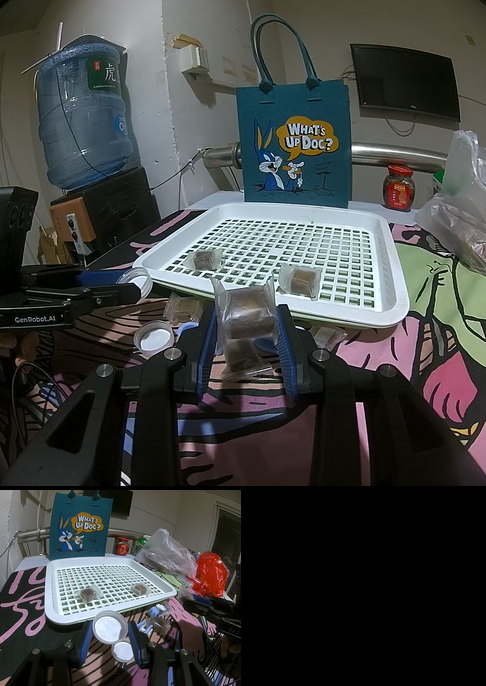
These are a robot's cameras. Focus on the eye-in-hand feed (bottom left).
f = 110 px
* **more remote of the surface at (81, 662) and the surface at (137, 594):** The surface at (137, 594)
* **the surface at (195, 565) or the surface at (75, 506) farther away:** The surface at (195, 565)
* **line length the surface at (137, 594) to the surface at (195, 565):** 14 in
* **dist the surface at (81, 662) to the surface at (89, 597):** 6 in
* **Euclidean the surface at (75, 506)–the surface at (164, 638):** 21 in
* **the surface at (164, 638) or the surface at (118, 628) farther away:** The surface at (164, 638)
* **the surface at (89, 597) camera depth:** 8 in
